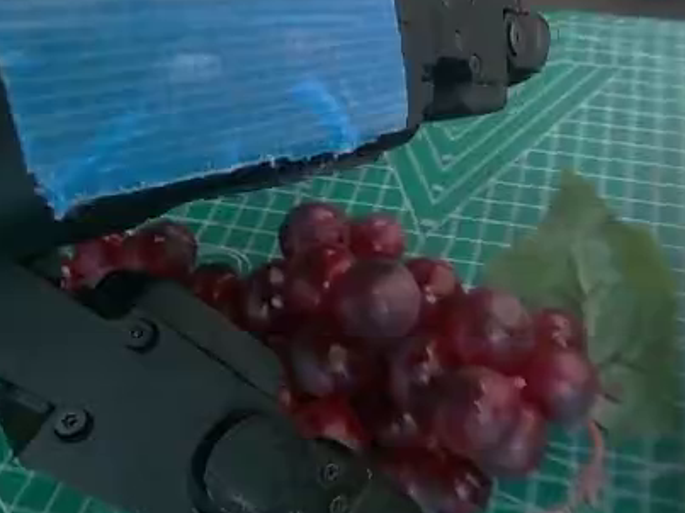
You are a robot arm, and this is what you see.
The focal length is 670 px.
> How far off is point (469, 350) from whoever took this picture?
5.6 inches.
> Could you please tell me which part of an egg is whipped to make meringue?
The egg white
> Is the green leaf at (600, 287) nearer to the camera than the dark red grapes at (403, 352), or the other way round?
The dark red grapes.
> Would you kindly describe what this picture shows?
A bunch of dark red grapes with a green leaf lies on a green gridded mat, with black gripper parts and a blue surface in the foreground.
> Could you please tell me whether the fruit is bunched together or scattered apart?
Bunched together
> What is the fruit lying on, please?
A green gridded mat
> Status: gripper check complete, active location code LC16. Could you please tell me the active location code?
LC16
